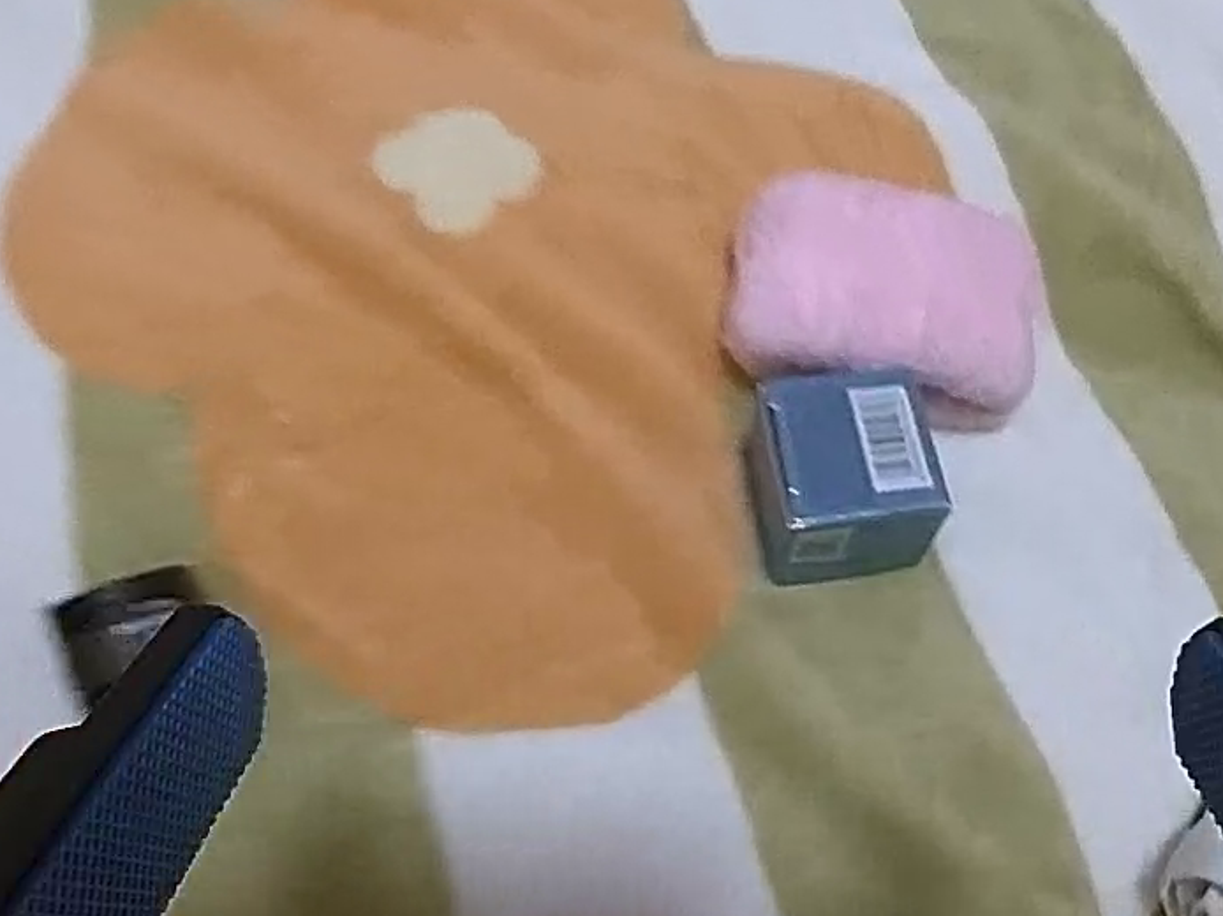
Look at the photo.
From the point of view of a person staring straight into this camera, is the pink towel at (x=853, y=272) toward their left or right? Left.
A crop window starts centred on the image; to move it farther from the pink towel at (x=853, y=272), should it slide right or left? Left.
